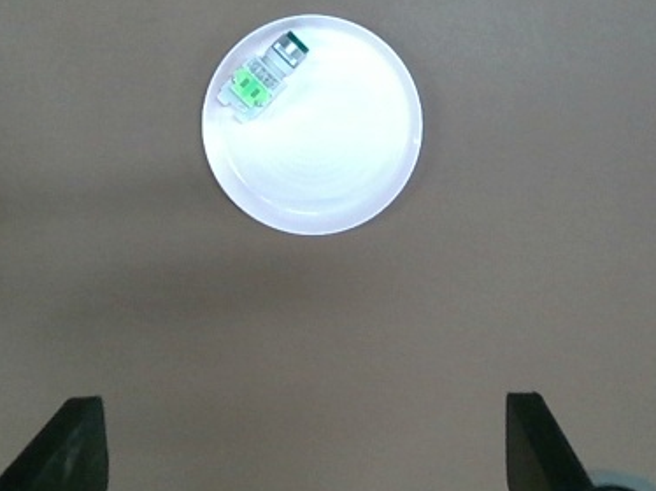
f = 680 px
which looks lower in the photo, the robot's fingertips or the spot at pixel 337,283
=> the robot's fingertips
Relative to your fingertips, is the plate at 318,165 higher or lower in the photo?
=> higher
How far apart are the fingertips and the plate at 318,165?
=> 42.6 centimeters
